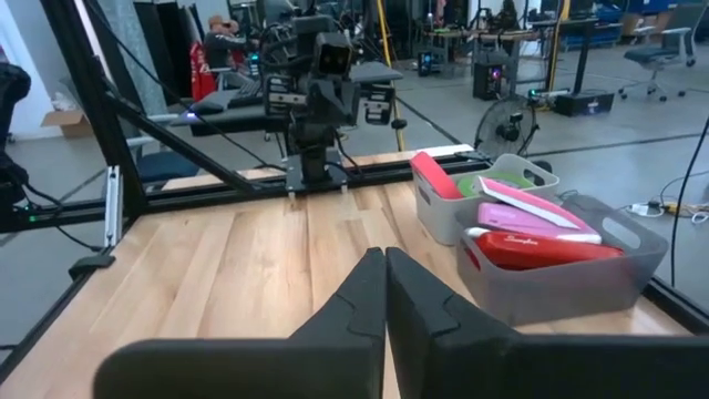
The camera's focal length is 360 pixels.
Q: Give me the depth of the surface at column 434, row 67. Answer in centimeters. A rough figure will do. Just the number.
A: 620
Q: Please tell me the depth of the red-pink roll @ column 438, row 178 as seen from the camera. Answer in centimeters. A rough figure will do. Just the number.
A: 51
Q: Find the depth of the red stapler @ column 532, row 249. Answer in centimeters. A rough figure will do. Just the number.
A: 41
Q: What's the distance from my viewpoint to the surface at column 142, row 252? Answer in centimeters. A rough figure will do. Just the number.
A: 59
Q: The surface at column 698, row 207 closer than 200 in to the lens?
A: Yes.
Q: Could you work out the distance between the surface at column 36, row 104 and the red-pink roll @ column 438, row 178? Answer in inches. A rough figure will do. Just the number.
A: 222
